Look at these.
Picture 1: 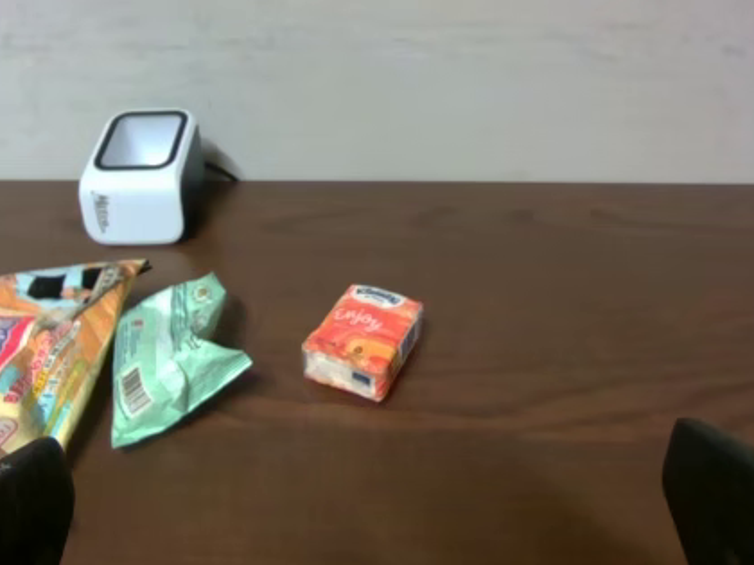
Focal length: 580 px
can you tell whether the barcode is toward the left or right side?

Left

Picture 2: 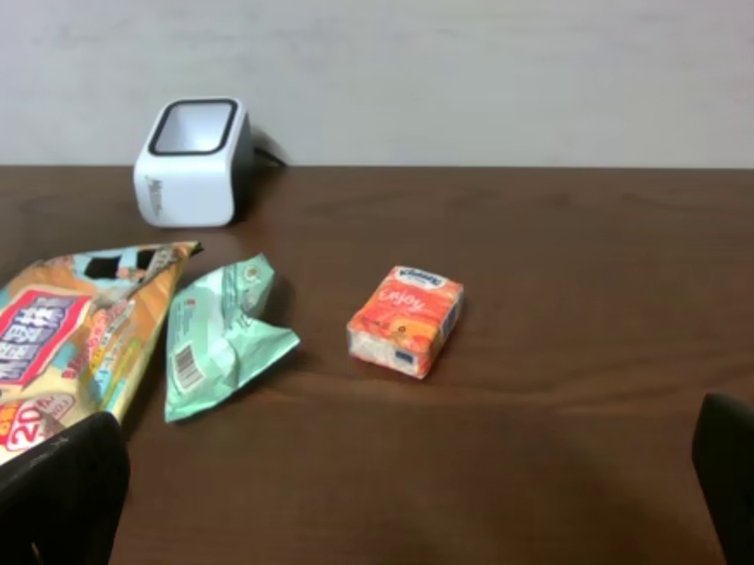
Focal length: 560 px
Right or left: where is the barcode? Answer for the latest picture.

Left

